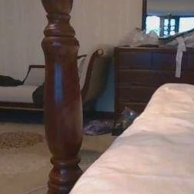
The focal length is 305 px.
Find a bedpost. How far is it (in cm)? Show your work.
Location: (61, 73)
Edges: (45, 72), (78, 70)
Apparent size = √((78 − 45)² + (72 − 70)²) = 33 px
True size ≈ 7.8 cm
Depth = focal length × true size / apparent size = 305 × 7.8 / 33 = 72.1 cm
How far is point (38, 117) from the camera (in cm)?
372.0
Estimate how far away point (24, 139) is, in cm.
285.5
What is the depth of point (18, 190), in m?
1.811
